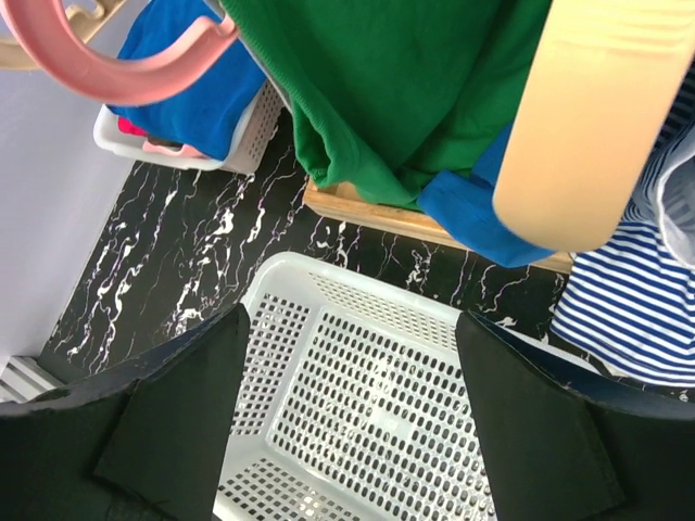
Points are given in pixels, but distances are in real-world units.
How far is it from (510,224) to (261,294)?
38.2cm

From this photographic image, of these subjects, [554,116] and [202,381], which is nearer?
[554,116]

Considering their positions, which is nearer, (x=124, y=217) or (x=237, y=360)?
(x=237, y=360)

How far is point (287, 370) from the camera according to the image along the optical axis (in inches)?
20.25

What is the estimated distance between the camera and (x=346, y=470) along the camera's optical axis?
47.2cm

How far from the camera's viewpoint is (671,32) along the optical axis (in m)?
0.065

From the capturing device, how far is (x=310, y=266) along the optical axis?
1.438ft

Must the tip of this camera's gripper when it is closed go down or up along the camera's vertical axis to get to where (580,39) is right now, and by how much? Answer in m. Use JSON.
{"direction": "up", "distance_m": 0.057}

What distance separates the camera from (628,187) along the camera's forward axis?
0.260ft

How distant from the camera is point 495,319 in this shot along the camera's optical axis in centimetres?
46.4

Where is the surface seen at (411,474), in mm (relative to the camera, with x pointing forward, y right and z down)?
(448, 63, 222)

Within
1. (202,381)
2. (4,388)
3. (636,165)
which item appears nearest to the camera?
(636,165)

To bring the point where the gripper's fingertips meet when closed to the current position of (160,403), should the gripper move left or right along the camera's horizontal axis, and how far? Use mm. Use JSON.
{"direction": "left", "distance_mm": 37}

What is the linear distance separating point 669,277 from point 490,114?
22.2 cm

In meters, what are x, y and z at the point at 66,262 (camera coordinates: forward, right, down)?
(0.717, -0.486, -0.005)

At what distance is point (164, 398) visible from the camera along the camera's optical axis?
87 mm

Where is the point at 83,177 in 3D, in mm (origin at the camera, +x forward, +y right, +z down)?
(709, -452, -148)

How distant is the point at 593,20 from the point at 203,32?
0.147 metres

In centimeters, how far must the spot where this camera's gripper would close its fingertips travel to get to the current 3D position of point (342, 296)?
32.5

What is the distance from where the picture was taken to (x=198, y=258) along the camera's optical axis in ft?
2.045

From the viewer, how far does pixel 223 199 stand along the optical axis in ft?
2.082

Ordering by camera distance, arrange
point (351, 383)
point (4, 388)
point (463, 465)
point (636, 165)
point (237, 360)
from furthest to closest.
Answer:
point (4, 388) > point (351, 383) > point (463, 465) > point (237, 360) > point (636, 165)

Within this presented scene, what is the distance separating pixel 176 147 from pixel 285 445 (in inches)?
15.42

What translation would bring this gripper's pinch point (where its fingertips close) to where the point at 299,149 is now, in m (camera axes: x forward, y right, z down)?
(0.101, -0.029, -0.088)

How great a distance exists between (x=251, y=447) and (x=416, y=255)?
29.7cm

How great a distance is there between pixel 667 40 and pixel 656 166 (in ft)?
0.429

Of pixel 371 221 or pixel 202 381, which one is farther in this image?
pixel 371 221
